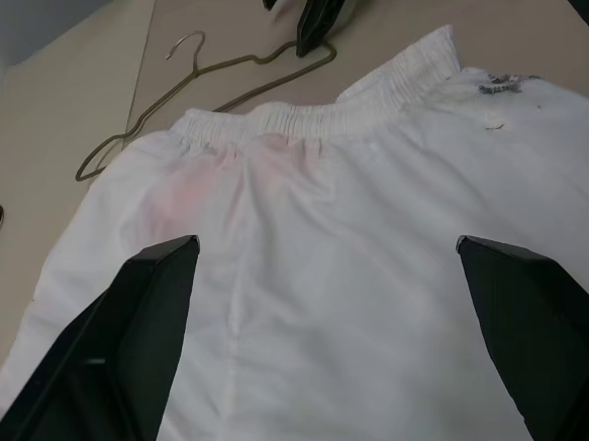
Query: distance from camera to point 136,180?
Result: It's roughly 32.6 cm from the lens.
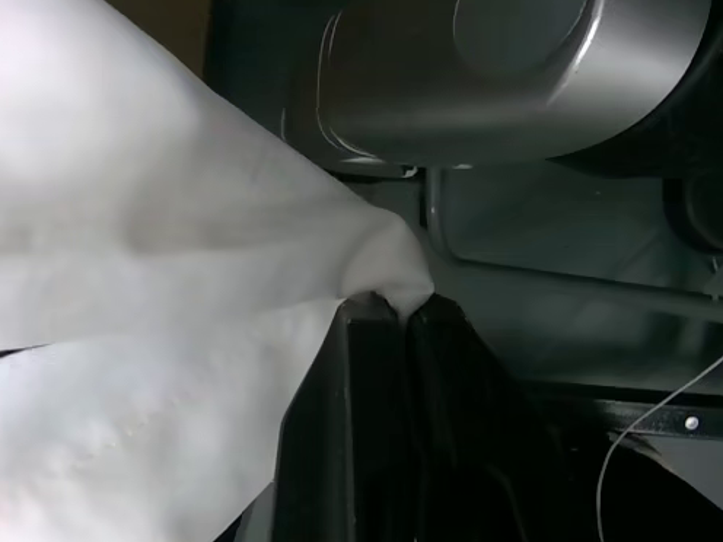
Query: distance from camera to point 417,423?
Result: It's roughly 6.9 cm from the lens.
